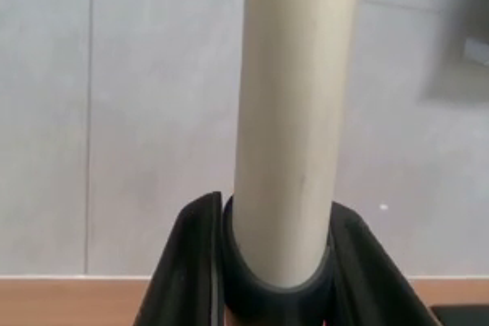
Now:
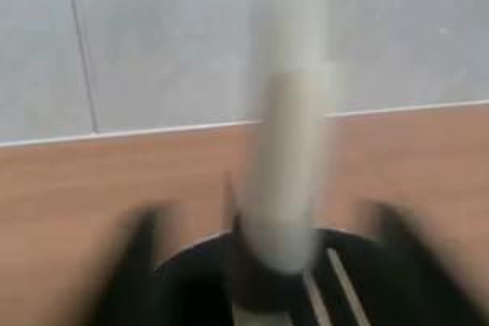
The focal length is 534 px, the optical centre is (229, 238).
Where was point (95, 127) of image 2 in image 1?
[85, 268]
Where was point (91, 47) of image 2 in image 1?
[95, 205]
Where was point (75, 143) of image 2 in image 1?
[67, 280]
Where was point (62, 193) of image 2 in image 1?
out of view
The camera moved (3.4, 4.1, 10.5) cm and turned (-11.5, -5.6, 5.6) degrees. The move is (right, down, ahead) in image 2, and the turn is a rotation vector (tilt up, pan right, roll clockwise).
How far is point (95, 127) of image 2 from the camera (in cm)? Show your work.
Same point in image 1: (85, 268)
Lens distortion: small
Without the rotation = (85, 268) rotated by (11.5, 5.6, -5.6) degrees = (137, 172)
Parallax in y = 172 - 127 = 45 px
Pixels from centre = 172 - 238 = -66 px
Depth = (focal length * move down - pixels from centre * move ahead) / parallax = (534 * 4.1 - (-66) * 10.5) / 45 = (2189.4 - (-693)) / 45 = 2882.4 / 45 = 64.1 cm
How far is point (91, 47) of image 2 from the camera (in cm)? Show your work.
Same point in image 1: (95, 205)
Lens distortion: small
Without the rotation = (95, 205) rotated by (11.5, 5.6, -5.6) degrees = (138, 108)
Parallax in y = 108 - 47 = 61 px
Pixels from centre = 108 - 238 = -130 px
Depth = (focal length * move down - pixels from centre * move ahead) / parallax = (534 * 4.1 - (-130) * 10.5) / 61 = (2189.4 - (-1365)) / 61 = 3554.4 / 61 = 58.3 cm
